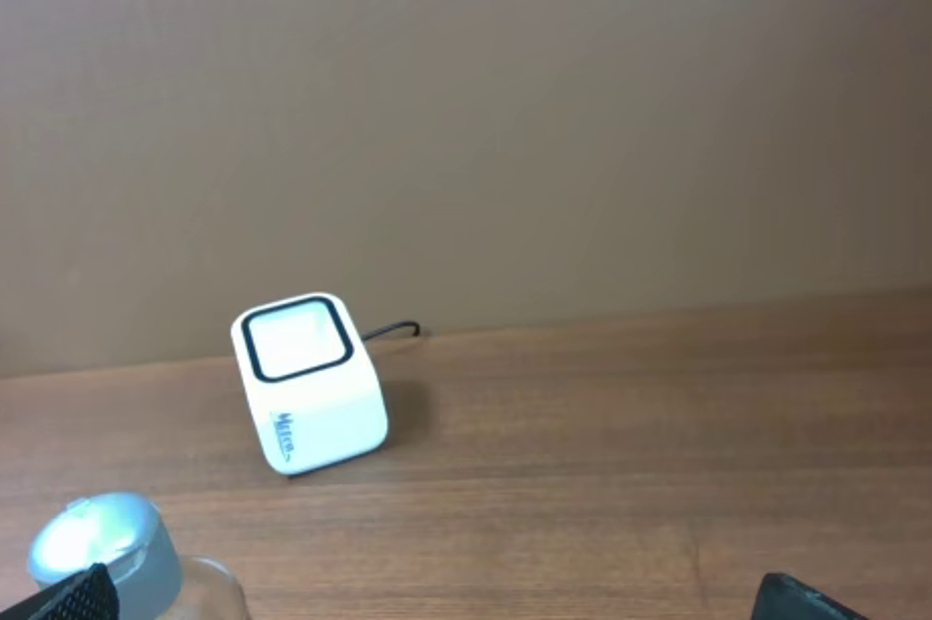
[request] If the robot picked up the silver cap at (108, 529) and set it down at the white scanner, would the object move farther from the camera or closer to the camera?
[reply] farther
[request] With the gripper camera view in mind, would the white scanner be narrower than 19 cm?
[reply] yes
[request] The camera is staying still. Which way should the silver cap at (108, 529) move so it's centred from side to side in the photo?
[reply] right
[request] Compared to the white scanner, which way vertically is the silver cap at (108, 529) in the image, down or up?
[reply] down
